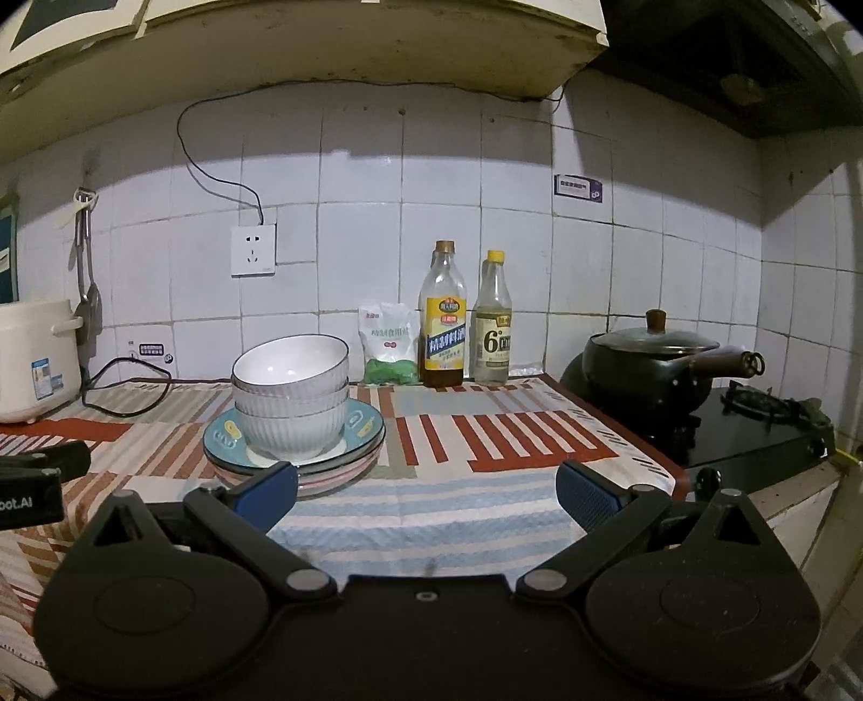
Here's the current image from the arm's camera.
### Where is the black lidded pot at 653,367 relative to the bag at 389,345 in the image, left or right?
right

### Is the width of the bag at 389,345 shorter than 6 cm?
no

